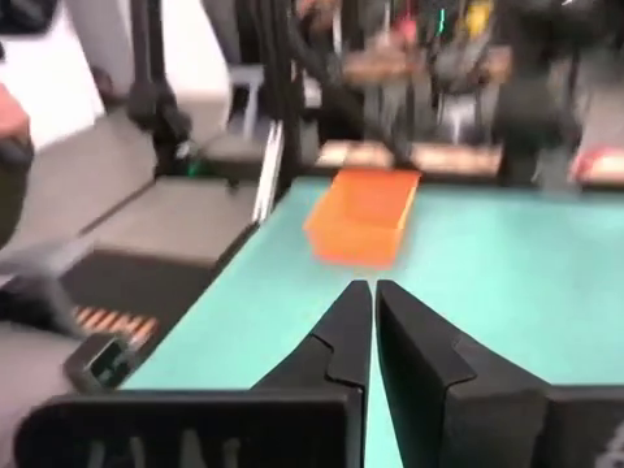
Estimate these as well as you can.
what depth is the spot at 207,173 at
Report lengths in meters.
Approximately 0.916 m.
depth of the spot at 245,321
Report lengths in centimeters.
Approximately 46.4 cm.
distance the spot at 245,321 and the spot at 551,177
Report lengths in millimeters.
Approximately 489 mm.
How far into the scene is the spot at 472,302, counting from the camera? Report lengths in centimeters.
Approximately 45.4 cm.
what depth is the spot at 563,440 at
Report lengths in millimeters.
Approximately 33 mm.
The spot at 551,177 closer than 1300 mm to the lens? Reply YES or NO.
YES.
